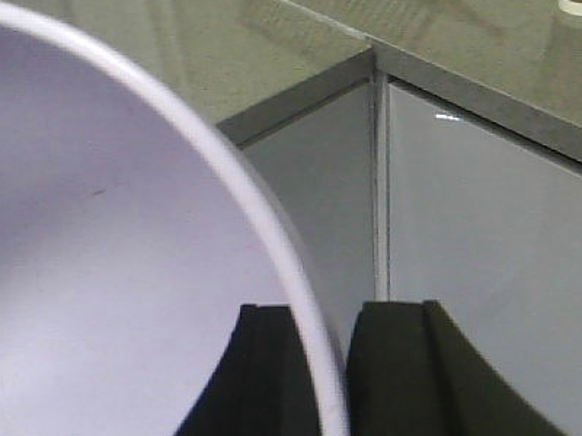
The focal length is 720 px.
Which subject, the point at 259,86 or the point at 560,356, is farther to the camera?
the point at 560,356

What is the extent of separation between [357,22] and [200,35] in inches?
7.94

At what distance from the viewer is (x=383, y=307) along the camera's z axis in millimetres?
119

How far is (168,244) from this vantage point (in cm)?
16.5

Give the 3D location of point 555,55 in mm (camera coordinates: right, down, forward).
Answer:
(293, -180, 775)

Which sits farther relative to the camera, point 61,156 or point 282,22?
point 282,22

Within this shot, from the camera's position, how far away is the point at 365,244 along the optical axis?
3.570ft

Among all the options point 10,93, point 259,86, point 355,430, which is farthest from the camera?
point 259,86

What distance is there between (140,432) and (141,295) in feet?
0.103

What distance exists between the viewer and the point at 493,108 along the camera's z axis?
753 mm

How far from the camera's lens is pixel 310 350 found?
0.323 feet

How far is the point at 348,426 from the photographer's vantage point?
93 mm

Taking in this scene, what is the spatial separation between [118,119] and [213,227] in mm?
29

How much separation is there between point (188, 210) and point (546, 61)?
702 mm

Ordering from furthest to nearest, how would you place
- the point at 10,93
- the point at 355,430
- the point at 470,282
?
the point at 470,282 → the point at 10,93 → the point at 355,430

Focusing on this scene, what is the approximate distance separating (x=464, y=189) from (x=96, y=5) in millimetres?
572

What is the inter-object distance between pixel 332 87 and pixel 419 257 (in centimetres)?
31.1

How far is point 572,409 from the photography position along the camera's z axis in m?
0.923

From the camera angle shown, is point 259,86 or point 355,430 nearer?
point 355,430

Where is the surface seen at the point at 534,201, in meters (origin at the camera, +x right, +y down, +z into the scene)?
(0.271, -0.018, 0.786)

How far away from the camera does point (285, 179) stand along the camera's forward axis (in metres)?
0.880

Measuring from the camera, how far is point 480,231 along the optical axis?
0.885m

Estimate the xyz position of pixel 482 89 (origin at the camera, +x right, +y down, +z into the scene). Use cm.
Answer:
(20.4, -13.8, 75.2)
